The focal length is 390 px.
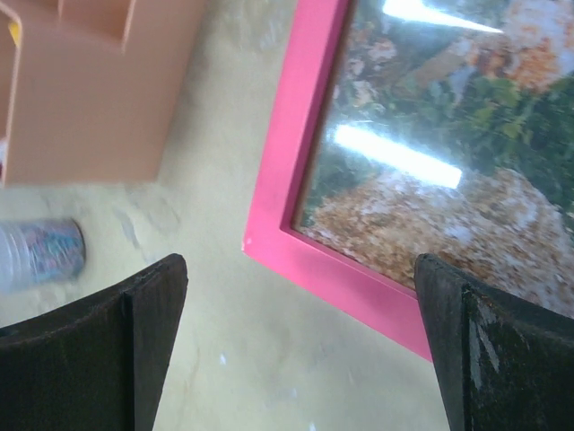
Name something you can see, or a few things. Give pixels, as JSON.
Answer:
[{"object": "small clear round tub", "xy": [33, 250]}]

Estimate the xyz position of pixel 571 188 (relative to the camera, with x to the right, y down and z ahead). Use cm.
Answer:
(9.1, -0.9, 11.9)

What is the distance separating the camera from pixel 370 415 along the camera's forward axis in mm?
181

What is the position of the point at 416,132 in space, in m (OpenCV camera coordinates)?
(0.050, -0.032, 0.149)

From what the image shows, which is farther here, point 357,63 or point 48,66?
point 48,66

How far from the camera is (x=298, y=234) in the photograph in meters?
0.189

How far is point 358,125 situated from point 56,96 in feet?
0.489

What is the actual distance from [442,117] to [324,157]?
0.054 metres

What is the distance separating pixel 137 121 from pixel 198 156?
4.1 centimetres

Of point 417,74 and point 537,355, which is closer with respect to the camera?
point 537,355

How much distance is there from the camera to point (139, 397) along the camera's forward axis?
108 millimetres

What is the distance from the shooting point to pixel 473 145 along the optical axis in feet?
0.447

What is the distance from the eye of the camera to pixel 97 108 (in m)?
0.215

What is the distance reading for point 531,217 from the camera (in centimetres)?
12.7

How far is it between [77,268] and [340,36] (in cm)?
29.7

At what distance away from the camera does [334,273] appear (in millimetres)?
177

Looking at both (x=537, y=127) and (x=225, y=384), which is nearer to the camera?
(x=537, y=127)

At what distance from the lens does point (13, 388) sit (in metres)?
0.063
